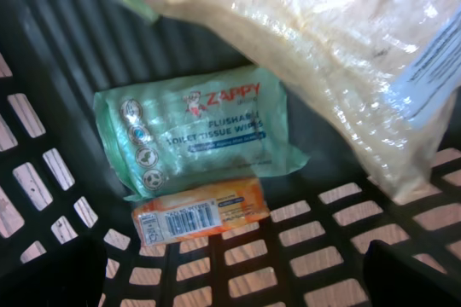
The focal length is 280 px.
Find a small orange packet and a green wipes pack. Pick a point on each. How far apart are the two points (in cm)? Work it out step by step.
Small orange packet: pixel (199, 214), depth ≈ 15.5 cm
Green wipes pack: pixel (198, 128), depth ≈ 17.0 cm
Difference across the image ≈ 5.0 cm
Depth difference = 17.0 − 15.5 = 1.5 cm
Distance = √(difference across the image² + depth difference²) = √(5.0² + 1.5²) = 5.2 cm
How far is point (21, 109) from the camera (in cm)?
15.4
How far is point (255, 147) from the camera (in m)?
0.176
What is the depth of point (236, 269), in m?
0.163
